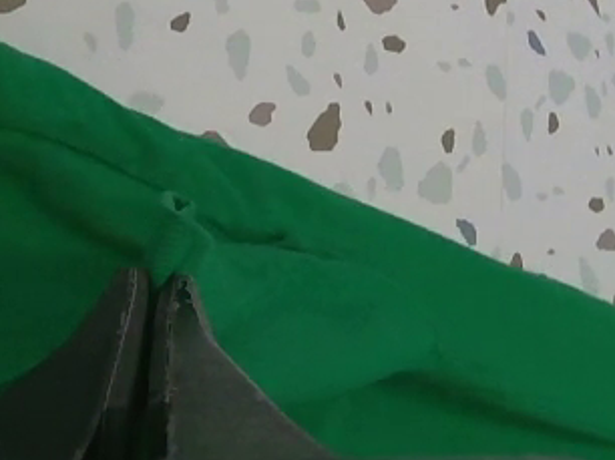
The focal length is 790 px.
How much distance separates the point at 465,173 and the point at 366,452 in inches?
5.42

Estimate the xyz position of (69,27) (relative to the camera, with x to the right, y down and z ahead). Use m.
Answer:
(-0.081, -0.069, 0.256)

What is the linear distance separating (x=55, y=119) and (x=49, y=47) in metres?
0.041

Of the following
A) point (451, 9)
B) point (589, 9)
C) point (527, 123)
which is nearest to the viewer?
point (451, 9)

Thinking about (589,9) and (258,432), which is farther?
(589,9)

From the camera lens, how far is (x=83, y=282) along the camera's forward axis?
0.219 meters

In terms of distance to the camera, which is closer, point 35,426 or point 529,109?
point 35,426

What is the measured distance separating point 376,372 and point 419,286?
1.65 inches

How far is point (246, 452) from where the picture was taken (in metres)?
0.074

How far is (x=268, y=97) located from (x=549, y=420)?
18.3 centimetres

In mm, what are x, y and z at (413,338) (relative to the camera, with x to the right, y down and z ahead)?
(37, 39, 298)

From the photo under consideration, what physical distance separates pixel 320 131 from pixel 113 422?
0.250 metres

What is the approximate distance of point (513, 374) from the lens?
0.335m

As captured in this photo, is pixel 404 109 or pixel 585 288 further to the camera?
pixel 585 288

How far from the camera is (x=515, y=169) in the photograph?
1.313ft

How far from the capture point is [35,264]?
21.6cm

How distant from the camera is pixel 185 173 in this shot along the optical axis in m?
0.253

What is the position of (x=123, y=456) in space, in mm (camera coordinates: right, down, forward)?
(-19, 23, 81)

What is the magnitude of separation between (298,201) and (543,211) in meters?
0.174

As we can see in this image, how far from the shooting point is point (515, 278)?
344 mm

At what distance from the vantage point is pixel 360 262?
29.7 cm

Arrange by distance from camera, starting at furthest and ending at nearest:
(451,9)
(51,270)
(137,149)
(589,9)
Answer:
(589,9) → (451,9) → (137,149) → (51,270)

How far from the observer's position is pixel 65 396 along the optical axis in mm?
87
